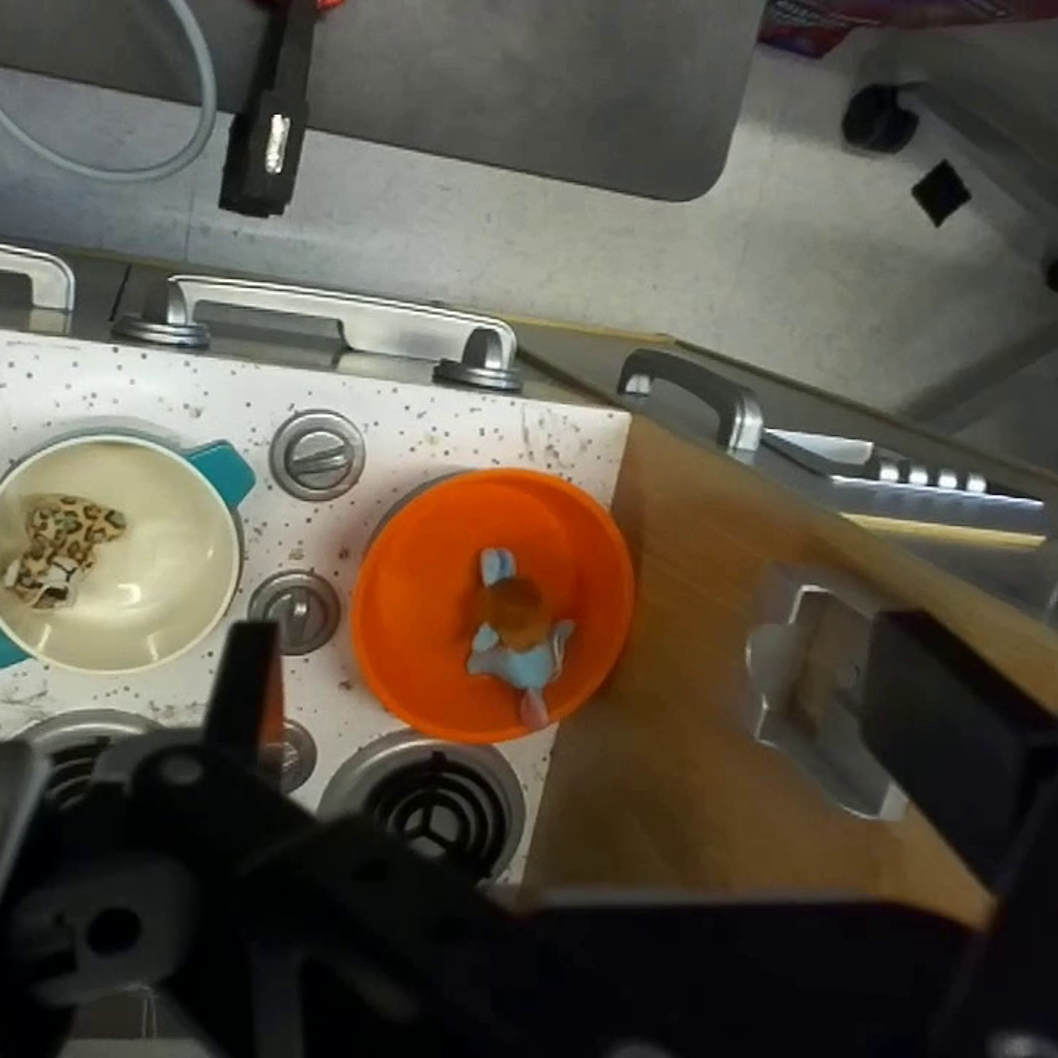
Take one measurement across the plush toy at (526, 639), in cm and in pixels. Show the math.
Actual span: about 5.1 cm
Edges: (475, 634), (564, 644)
Span in pixels = sqrt((564 - 475)^2 + (644 - 634)^2) = 90 px
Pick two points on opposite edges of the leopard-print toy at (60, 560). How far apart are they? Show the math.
Actual span: about 6.0 cm
Edges: (42, 609), (83, 500)
Span in pixels = sqrt((83 - 42)^2 + (609 - 500)^2) = 116 px
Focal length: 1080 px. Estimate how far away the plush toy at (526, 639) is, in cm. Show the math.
Depth = focal length * actual span / span in pixels = 1080 * 5.1 / 90 = 61.2 cm
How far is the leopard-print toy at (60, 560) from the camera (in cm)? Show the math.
Depth = focal length * actual span / span in pixels = 1080 * 6.0 / 116 = 55.9 cm
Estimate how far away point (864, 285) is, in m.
1.218
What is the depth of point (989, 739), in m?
0.129
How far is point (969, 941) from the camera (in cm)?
8.0
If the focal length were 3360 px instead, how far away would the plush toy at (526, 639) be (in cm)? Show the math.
Depth = focal length * actual span / span in pixels = 3360 * 5.1 / 90 = 190.4 cm
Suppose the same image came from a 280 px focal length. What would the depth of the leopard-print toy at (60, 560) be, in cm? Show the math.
Depth = focal length * actual span / span in pixels = 280 * 6.0 / 116 = 14.5 cm
